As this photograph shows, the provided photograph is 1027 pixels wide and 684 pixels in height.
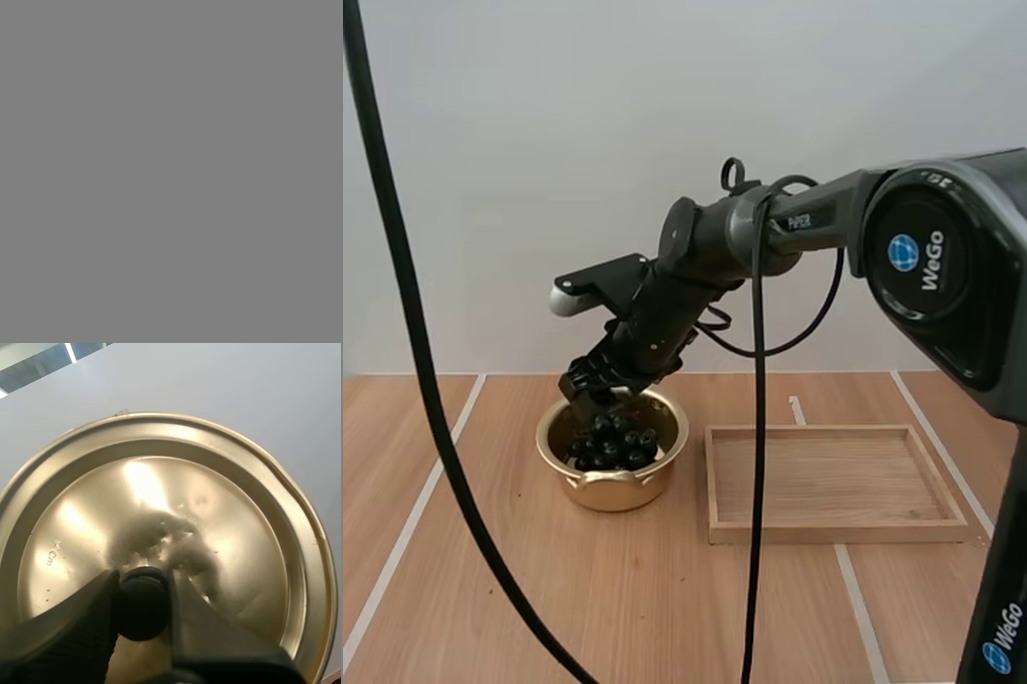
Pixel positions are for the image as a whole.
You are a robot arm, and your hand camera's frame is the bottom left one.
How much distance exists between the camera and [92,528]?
14.6 centimetres

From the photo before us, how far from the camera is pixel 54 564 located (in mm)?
146

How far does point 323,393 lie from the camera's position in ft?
1.771

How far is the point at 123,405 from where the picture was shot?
52.8cm

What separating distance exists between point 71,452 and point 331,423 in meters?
0.569

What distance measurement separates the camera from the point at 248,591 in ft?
0.459

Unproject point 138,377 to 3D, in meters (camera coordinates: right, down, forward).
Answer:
(-0.061, -0.259, 0.522)

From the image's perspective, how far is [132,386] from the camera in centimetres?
52.4

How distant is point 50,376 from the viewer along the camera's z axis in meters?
0.514

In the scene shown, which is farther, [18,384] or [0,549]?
[18,384]

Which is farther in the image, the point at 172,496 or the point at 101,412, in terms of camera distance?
the point at 101,412

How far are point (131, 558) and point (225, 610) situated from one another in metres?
0.055

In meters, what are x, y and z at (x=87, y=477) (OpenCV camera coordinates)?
(-0.044, -0.019, 0.149)

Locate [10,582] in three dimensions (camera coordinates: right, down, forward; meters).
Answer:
(-0.083, 0.036, 0.144)

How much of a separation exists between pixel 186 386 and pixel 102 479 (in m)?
0.446

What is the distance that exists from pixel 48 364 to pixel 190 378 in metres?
0.270

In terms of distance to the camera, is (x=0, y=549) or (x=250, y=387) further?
(x=250, y=387)

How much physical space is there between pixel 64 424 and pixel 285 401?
43.3 centimetres

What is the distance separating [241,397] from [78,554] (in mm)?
496

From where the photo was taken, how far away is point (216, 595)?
139 mm

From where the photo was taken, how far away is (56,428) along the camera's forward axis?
526 mm
